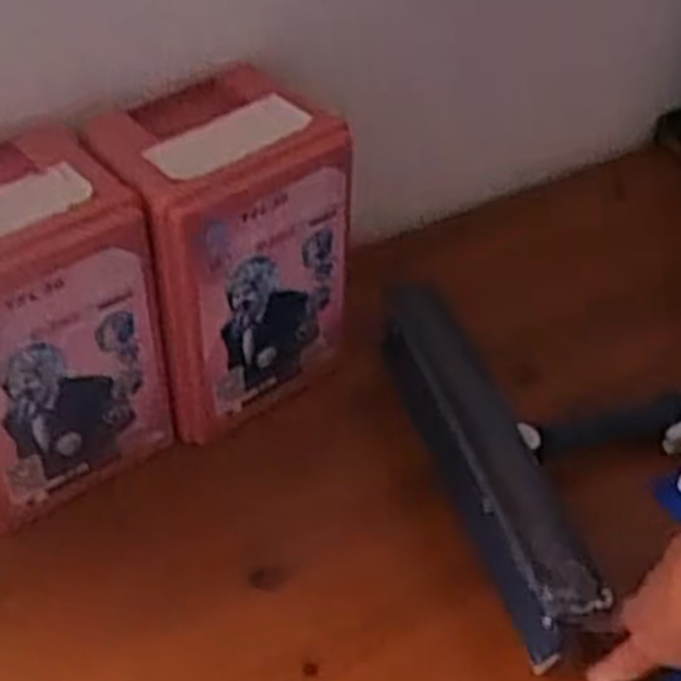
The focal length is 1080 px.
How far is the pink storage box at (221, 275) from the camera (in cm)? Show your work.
Edge pixels: (201, 77), (302, 388)
Actual span ≈ 21.7 cm
Apparent span = √((302 − 201)² + (388 − 77)²) = 327 px
Distance from the camera = focal length × actual span ÷ apparent span = 1080 × 21.7 ÷ 327 = 71.7 cm
